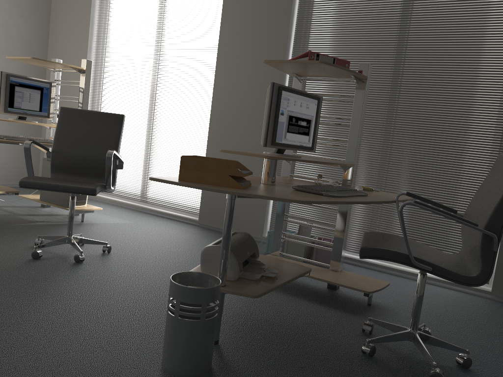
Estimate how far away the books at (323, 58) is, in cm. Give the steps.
Edges: (291, 58), (349, 67)
Physical size ~ 38.2 cm
Apparent size = sqrt((349 - 291)**2 + (67 - 58)**2) = 59 px
Focal length ~ 440 px
Distance from the camera = focal length * physical size / apparent size = 440 * 38.2 / 59 = 284.9 cm
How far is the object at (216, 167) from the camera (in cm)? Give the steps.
Edges: (180, 161), (251, 171)
Physical size ~ 34.7 cm
Apparent size = sqrt((251 - 180)**2 + (171 - 161)**2) = 72 px
Distance from the camera = focal length * physical size / apparent size = 440 * 34.7 / 72 = 212.1 cm
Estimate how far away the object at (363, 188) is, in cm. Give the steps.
Edges: (354, 187), (374, 189)
Physical size ~ 13.1 cm
Apparent size = sqrt((374 - 354)**2 + (189 - 187)**2) = 20 px
Distance from the camera = focal length * physical size / apparent size = 440 * 13.1 / 20 = 288.2 cm
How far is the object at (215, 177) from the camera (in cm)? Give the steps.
Edges: (179, 174), (250, 184)
Physical size ~ 35.0 cm
Apparent size = sqrt((250 - 179)**2 + (184 - 174)**2) = 72 px
Distance from the camera = focal length * physical size / apparent size = 440 * 35.0 / 72 = 213.9 cm
